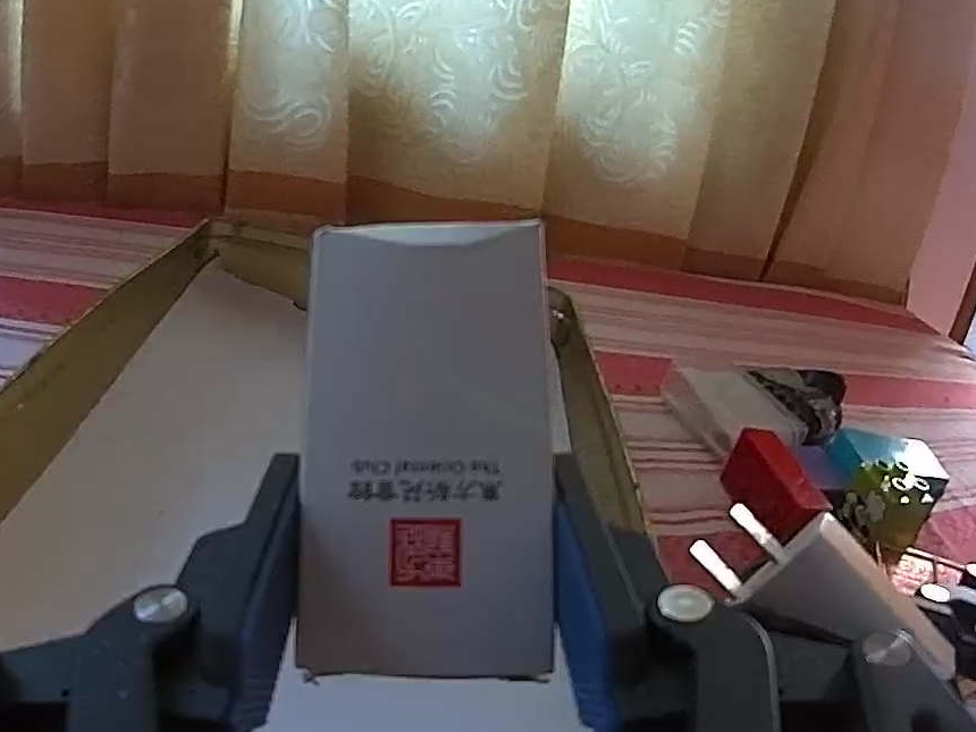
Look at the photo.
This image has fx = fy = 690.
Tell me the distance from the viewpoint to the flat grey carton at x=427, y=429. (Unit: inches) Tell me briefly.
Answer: From the lens, the flat grey carton at x=427, y=429 is about 4.1 inches away.
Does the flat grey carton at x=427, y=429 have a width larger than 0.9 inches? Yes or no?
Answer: Yes
